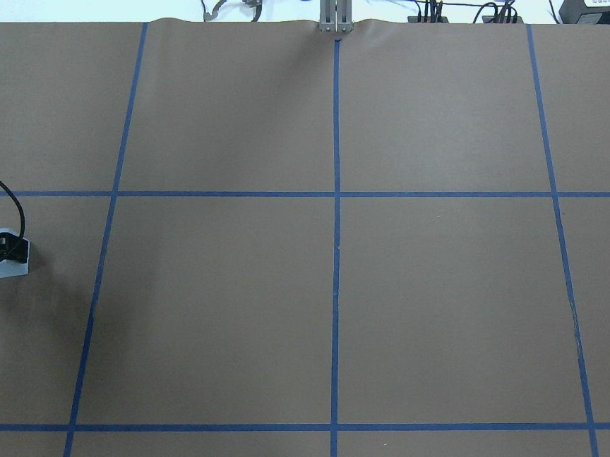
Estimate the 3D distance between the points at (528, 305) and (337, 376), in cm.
34.1
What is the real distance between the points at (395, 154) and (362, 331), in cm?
34.4
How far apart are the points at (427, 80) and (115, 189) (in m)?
0.63
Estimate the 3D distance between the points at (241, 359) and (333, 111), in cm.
50.5
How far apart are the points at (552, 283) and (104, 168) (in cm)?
82.9
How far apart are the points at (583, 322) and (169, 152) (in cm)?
79.5
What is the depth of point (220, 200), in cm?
89.5
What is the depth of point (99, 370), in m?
0.79
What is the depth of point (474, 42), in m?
1.03
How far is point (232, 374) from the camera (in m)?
0.79
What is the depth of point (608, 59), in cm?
102.1
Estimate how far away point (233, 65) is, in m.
1.00
